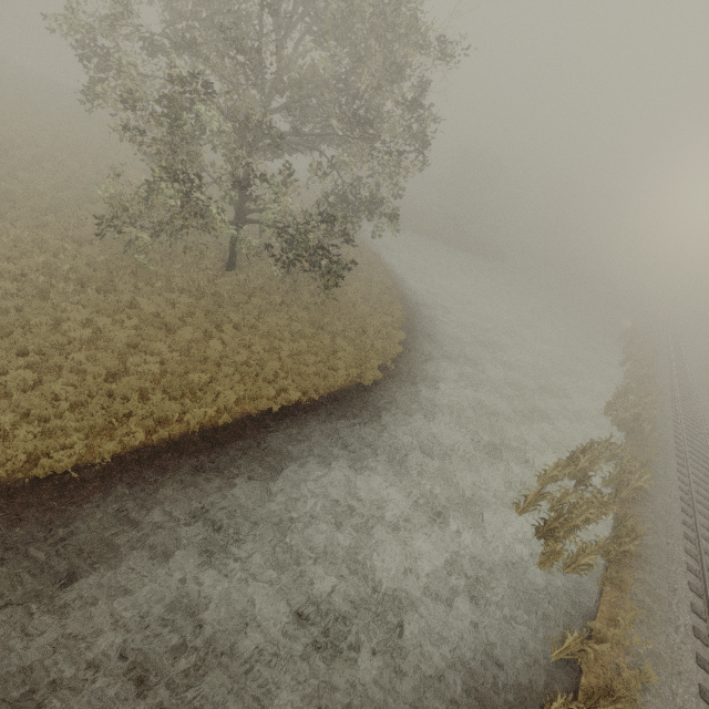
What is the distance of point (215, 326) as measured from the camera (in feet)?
48.2

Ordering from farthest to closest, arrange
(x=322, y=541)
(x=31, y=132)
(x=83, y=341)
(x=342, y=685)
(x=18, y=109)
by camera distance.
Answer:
(x=18, y=109) > (x=31, y=132) > (x=83, y=341) > (x=322, y=541) > (x=342, y=685)

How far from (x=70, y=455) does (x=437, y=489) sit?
423 inches

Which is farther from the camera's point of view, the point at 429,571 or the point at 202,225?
the point at 202,225

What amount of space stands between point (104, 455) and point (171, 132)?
31.9ft

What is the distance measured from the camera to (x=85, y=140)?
2642 cm

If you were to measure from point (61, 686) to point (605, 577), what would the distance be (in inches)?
577

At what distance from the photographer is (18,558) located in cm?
685

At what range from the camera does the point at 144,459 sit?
9.26 metres

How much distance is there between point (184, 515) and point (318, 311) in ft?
39.2

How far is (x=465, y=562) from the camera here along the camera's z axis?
10.6 meters

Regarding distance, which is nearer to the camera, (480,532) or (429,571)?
(429,571)

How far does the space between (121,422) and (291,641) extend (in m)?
7.01

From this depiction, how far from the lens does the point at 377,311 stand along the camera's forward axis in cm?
2172

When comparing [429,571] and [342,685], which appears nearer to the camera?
[342,685]

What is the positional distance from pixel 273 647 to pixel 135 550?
3575mm

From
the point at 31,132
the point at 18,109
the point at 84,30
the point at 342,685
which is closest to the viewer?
the point at 342,685

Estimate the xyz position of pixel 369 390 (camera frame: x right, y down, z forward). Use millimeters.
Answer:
(649, 1562, 15375)

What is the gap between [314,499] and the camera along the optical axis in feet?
33.9

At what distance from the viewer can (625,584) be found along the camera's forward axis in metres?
11.4

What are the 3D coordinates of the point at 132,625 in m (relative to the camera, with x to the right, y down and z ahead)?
(-4.23, 5.16, 6.75)
